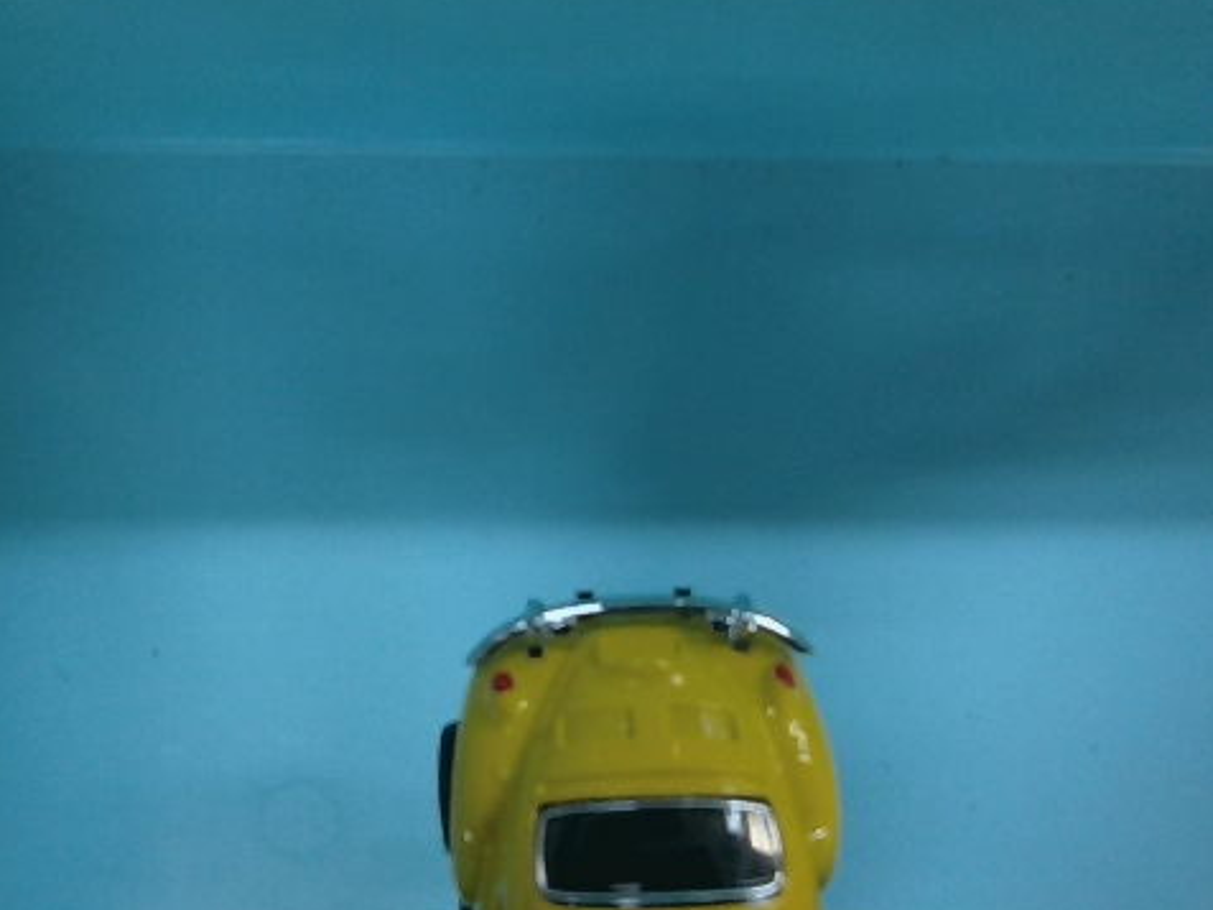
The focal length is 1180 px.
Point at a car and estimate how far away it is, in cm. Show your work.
Location: (640, 819)
Opposite edges: (457, 888), (821, 888)
Size in the image = 821 − 457 = 364 px
Actual size ≈ 4.2 cm
Depth = focal length × actual size ÷ size in the image = 1180 × 4.2 ÷ 364 = 13.6 cm
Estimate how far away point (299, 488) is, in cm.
19.1
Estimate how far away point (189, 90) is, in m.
0.15
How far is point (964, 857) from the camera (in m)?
0.21
